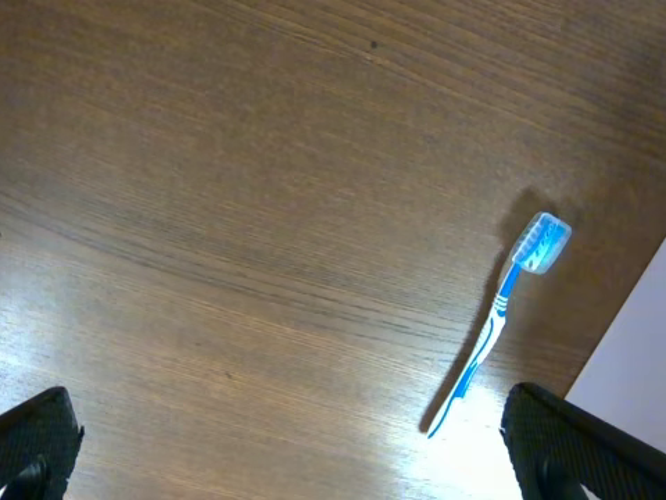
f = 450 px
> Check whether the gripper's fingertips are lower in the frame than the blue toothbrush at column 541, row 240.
Yes.
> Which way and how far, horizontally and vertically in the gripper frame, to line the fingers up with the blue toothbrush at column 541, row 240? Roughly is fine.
15 cm to the right; 4 cm down.
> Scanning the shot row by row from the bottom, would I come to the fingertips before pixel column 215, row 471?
No.
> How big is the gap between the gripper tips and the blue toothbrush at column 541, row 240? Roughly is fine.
24 cm.
